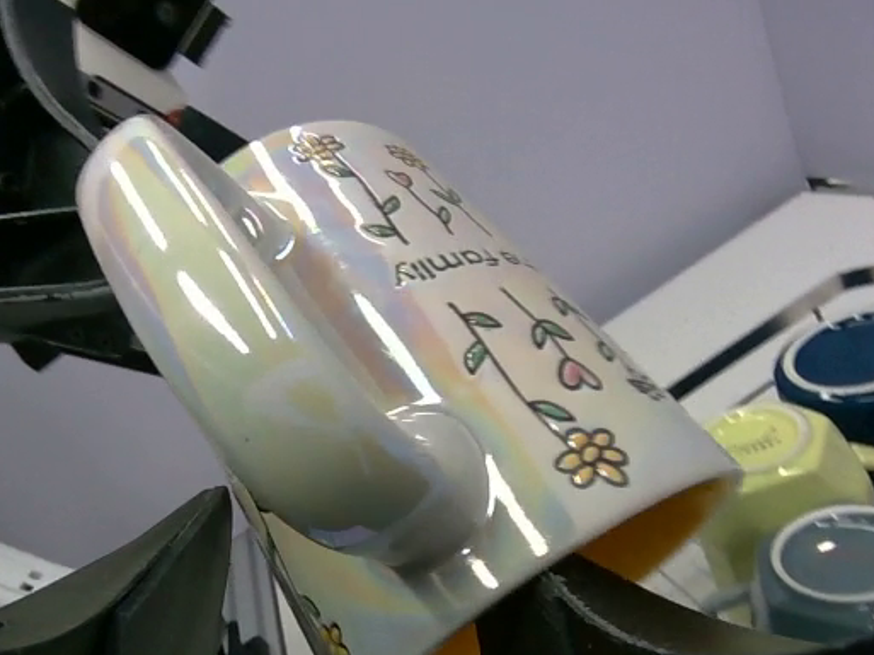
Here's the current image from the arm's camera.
### I want to know how far the yellow-green cup seen at x=786, y=463 is from the camera. [millimeters] Tell me briefly.
Roughly 282 mm from the viewpoint.

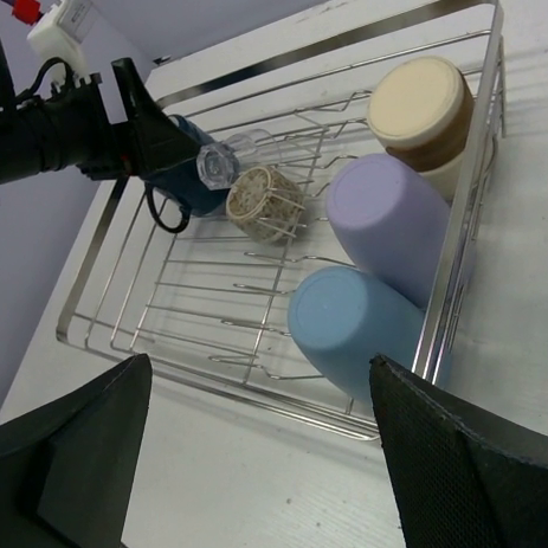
### I want to know how far the light blue cup seen at x=353, y=321 is from the camera. [millimeters] Tell me briefly.
Roughly 239 mm from the viewpoint.

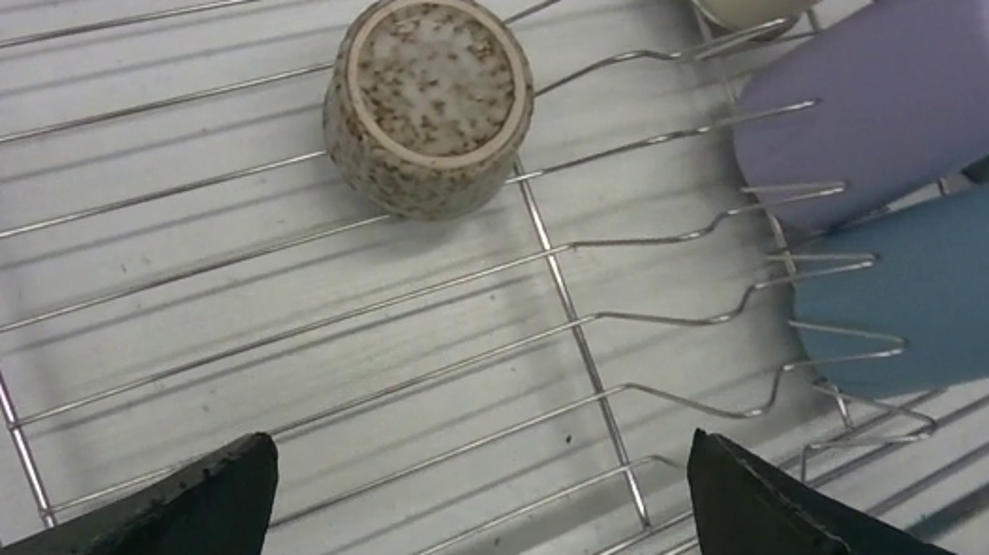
### I want to know how far the lavender cup seen at x=918, y=81 is from the camera. [millimeters] Tell me briefly.
Roughly 238 mm from the viewpoint.

